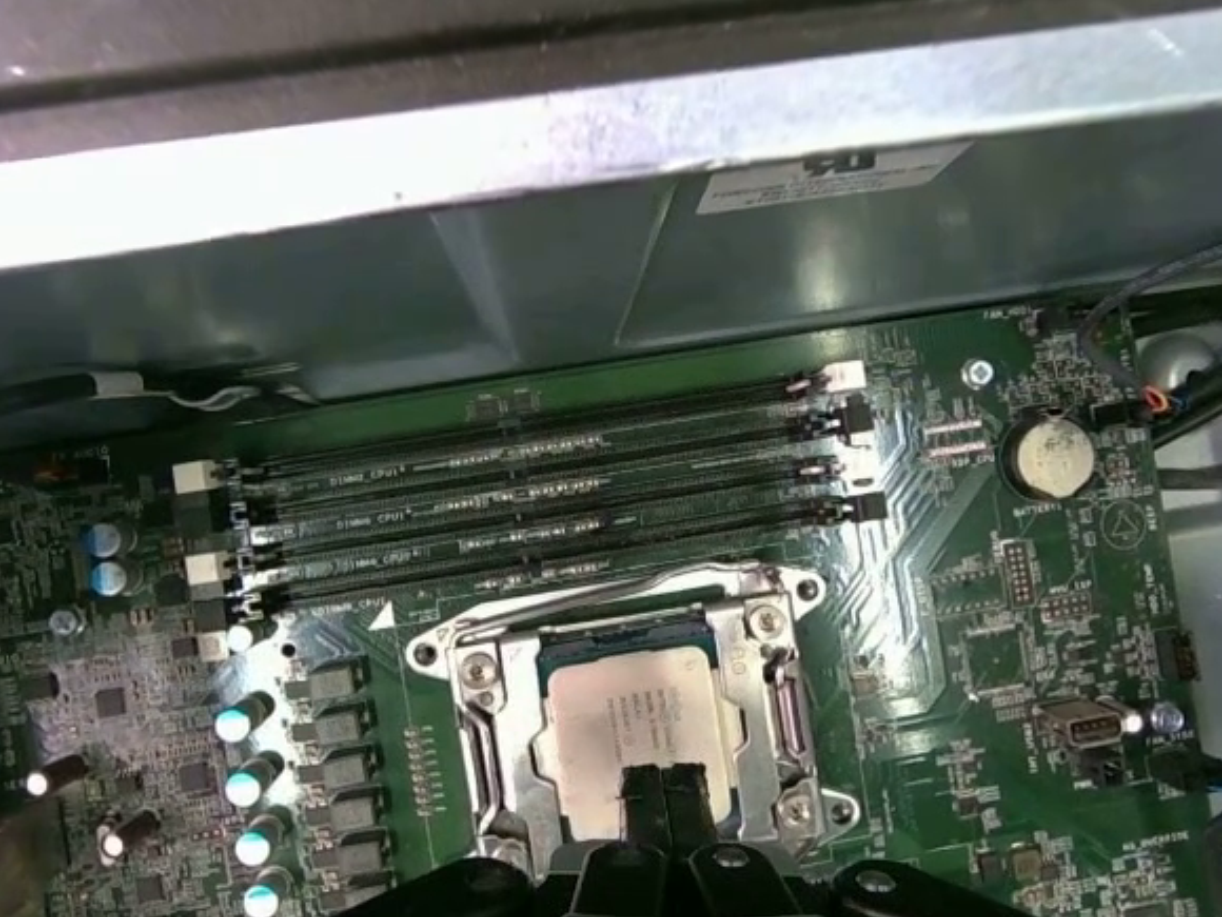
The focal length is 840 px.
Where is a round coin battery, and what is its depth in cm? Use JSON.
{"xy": [1048, 456], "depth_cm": 20.7}
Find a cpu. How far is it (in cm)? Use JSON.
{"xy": [616, 726], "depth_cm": 19.7}
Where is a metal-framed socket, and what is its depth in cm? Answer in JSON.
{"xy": [784, 726], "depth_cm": 20.2}
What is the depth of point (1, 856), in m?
0.176
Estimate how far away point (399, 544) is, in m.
0.201
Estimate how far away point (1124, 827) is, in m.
0.213
